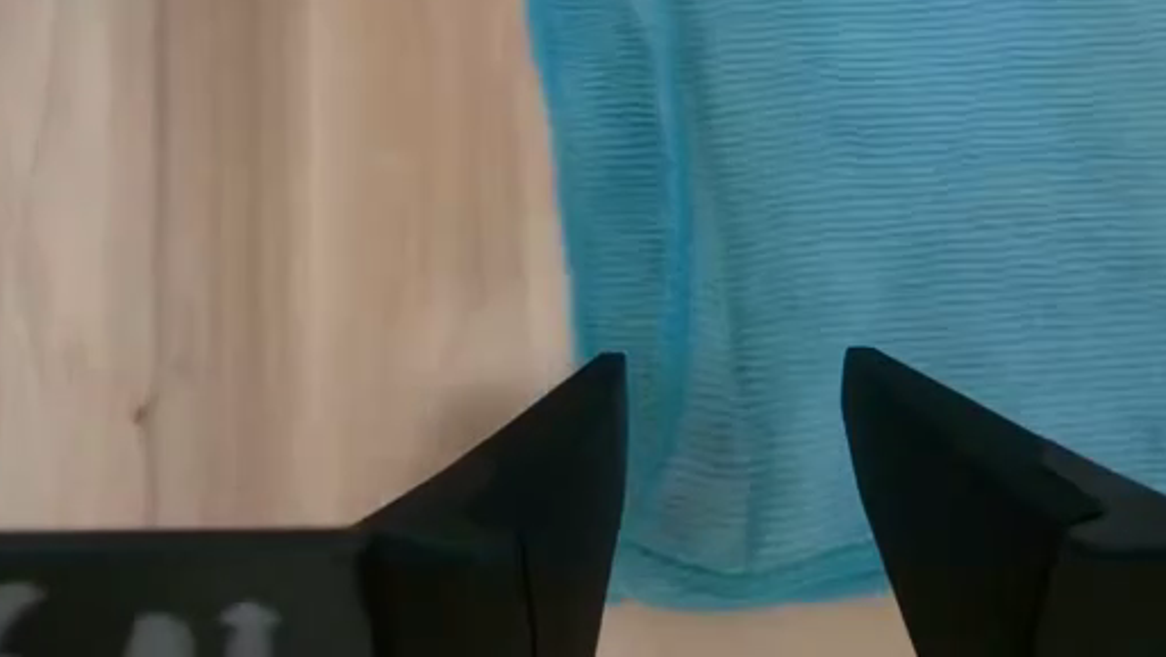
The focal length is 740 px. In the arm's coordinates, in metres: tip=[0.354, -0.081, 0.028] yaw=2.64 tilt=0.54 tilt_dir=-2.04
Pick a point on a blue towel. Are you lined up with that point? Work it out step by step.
Blue towel: pixel (962, 76)
Spot straight below the gripper: (721, 386)
Error right in the picture ≈ 0.050 m
Error up in the picture ≈ 0.061 m
Picture right, in the arm's axes = (cos(yaw), sin(yaw)) = (cos(2.64), sin(2.64)) = (-0.877, 0.481)
Picture up, in the arm's axes = (-sin(yaw), cos(yaw)) = (-0.481, -0.877)
Move = error right · picture right + error up · picture up = 0.050 · (-0.877, 0.481) + 0.061 · (-0.481, -0.877) = (-0.073, -0.029) m
Goal = tip + move = (0.354, -0.081) + (-0.073, -0.029) = (0.281, -0.110) m
Length of the move = √((-0.073)² + (-0.029)²) = 0.079 m
Lined up (within 0.02 m)? 0.079 ≥ 0.02, so no
